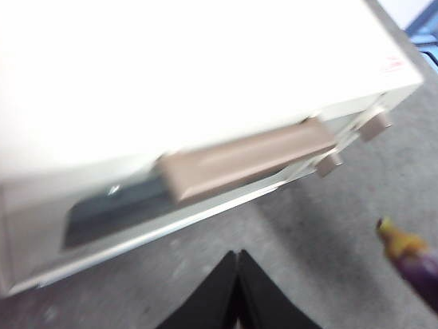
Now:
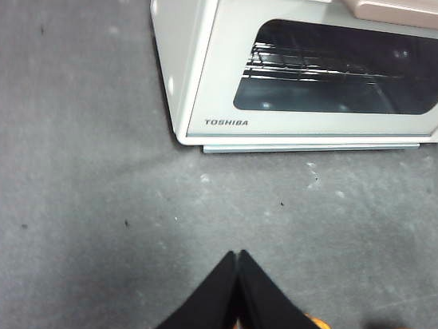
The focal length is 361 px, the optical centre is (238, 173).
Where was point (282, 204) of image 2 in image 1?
[147, 308]
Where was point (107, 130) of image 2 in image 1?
out of view
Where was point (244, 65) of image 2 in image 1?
[61, 231]
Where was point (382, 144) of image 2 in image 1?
[242, 200]
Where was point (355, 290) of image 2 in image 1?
out of view
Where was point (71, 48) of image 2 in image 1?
out of view
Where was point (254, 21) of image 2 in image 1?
[56, 211]
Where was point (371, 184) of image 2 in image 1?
[236, 243]
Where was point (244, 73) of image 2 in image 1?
[65, 233]
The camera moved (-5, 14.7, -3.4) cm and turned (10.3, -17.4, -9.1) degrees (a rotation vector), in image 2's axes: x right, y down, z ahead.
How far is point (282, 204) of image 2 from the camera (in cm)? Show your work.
In image 1: (147, 308)
Lens distortion: small
Without the rotation = (147, 308) rotated by (-10.3, 17.4, 9.1) degrees = (229, 372)
Parallax in y = 372 − 204 = 168 px
Pixels from centre = 372 − 173 = 199 px
Depth = (focal length × move down − pixels from centre × move ahead) ÷ parallax = (361 × 14.7 − 199 × (-3.4)) ÷ 168 = (5306.7 − (-676.6)) ÷ 168 = 5983.3 ÷ 168 = 35.6 cm
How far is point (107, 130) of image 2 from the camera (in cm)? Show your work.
In image 1: out of view, so can't triangulate
Estimated depth ≈ 34.9 cm
